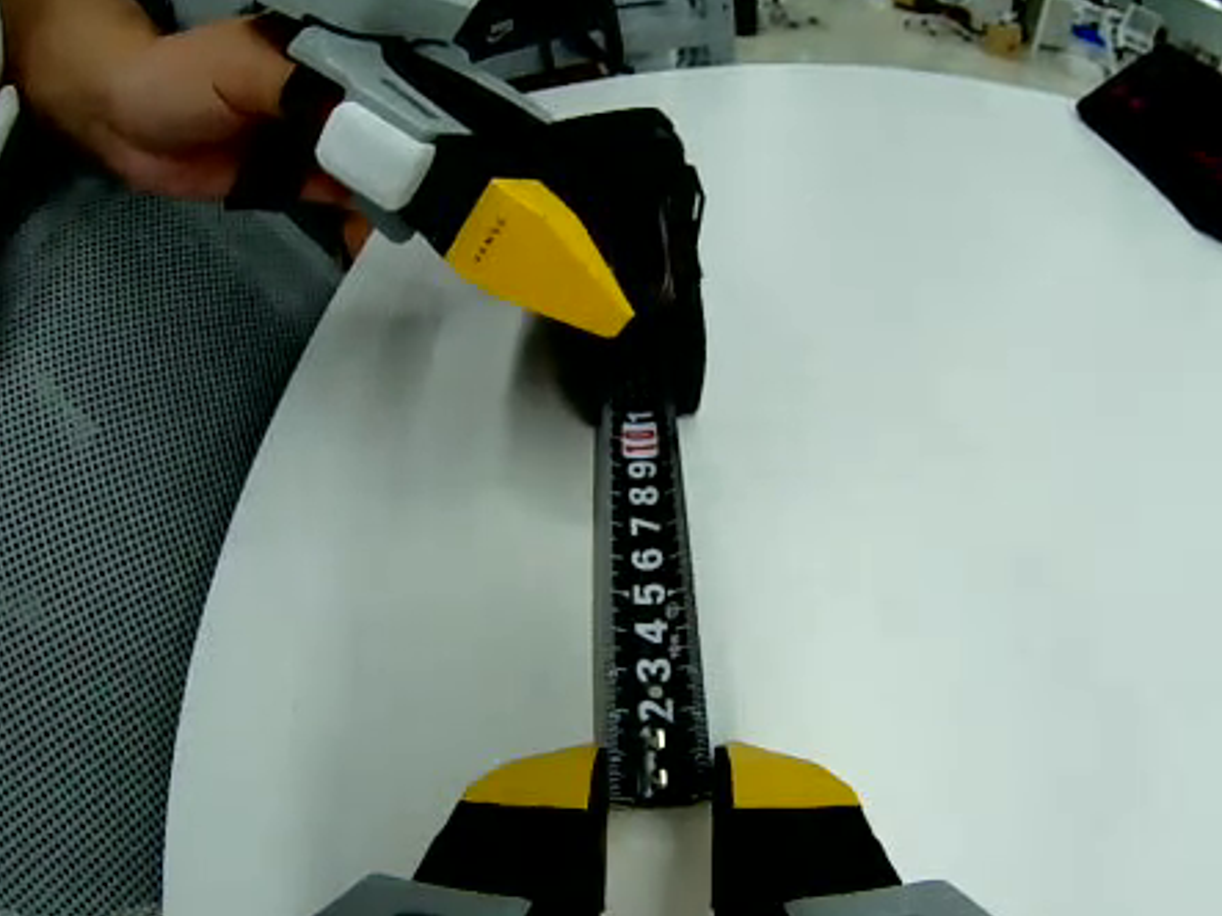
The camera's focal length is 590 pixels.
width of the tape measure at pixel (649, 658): 2.3 centimetres
